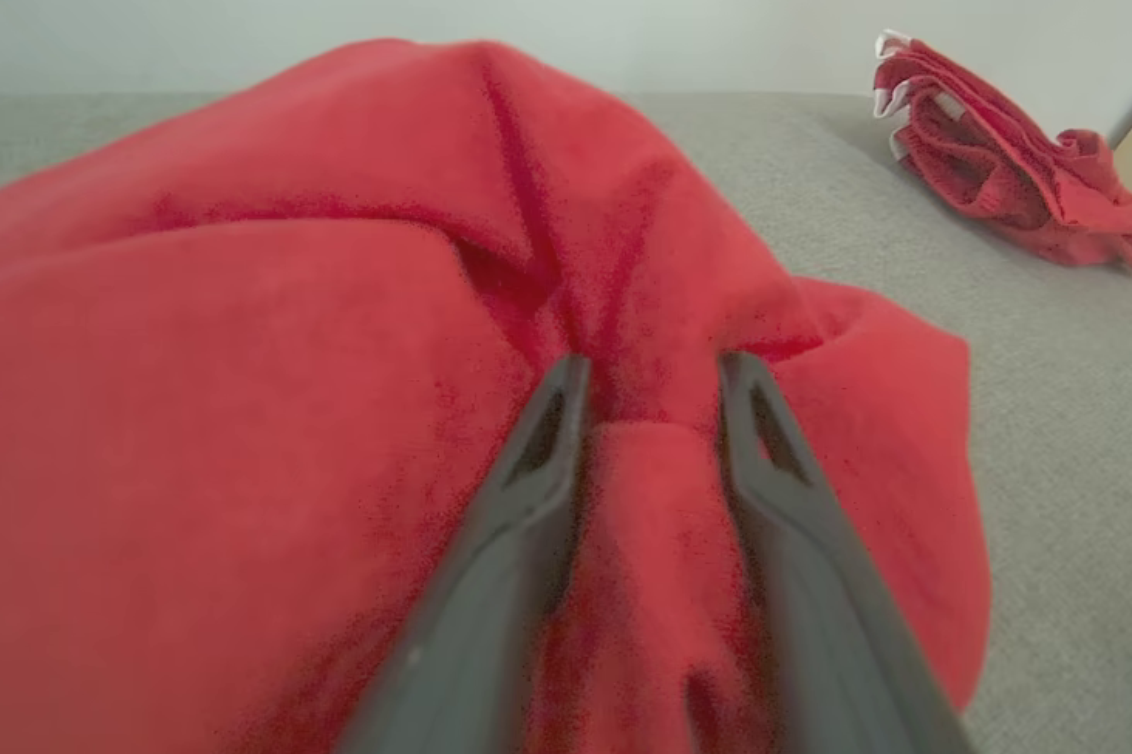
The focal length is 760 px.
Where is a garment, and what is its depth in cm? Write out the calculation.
Position in the image: (1032, 181)
Opposite edges: (981, 220), (1033, 122)
Apparent size = √((1033 - 981)² + (220 - 122)²) = 111 px
True size ≈ 5.5 cm
Depth = focal length × true size / apparent size = 760 × 5.5 / 111 = 37.7 cm
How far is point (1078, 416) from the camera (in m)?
0.306
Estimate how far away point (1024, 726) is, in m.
0.190
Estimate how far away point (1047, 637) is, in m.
0.214
